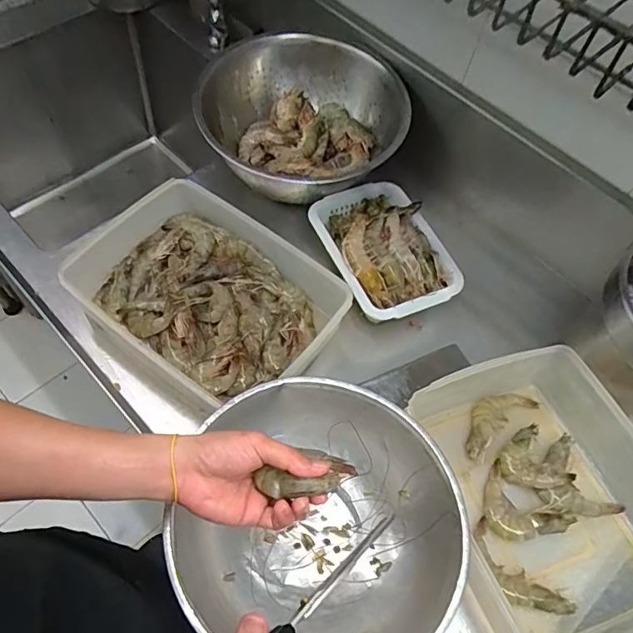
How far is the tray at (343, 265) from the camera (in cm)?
74.3
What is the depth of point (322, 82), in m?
0.772
